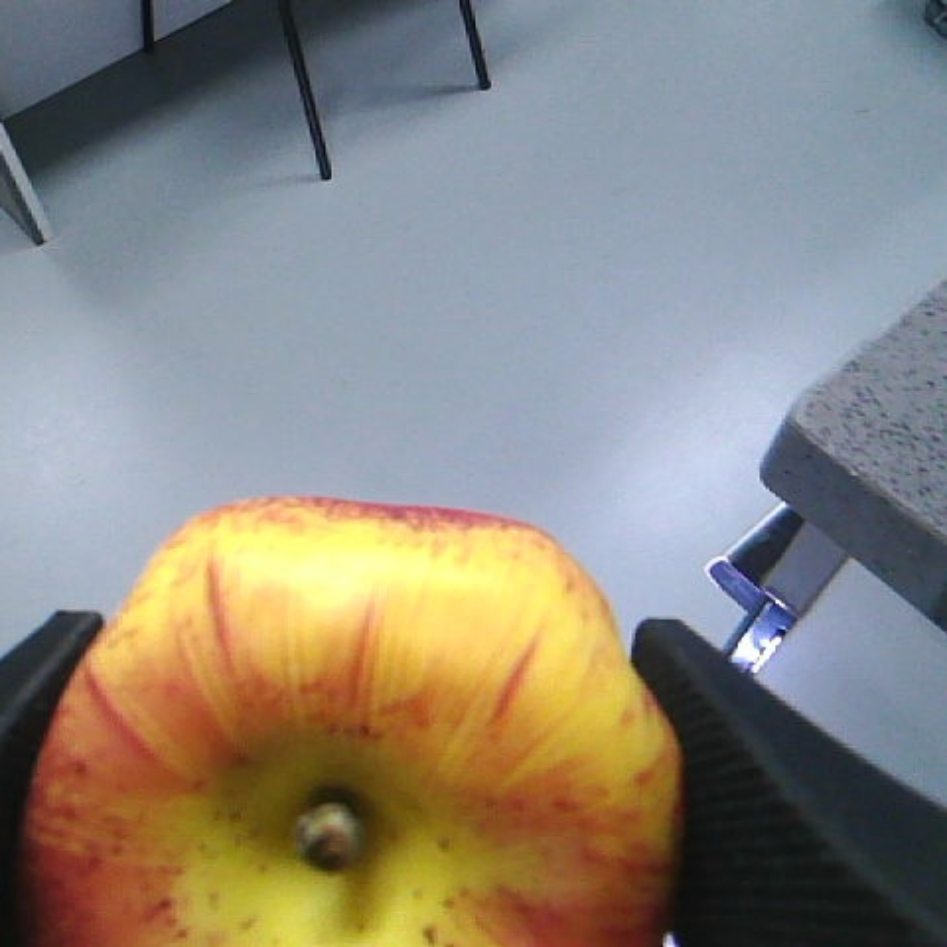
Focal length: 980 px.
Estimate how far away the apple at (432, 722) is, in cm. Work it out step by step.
Actual span ≈ 5.9 cm
Opposite edges: (52, 722), (665, 722)
Apparent span = 665 − 52 = 613 px
Depth = focal length × actual span ÷ apparent span = 980 × 5.9 ÷ 613 = 9.4 cm
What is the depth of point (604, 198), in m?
1.579
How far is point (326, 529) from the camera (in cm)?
9.9
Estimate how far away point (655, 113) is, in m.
1.678
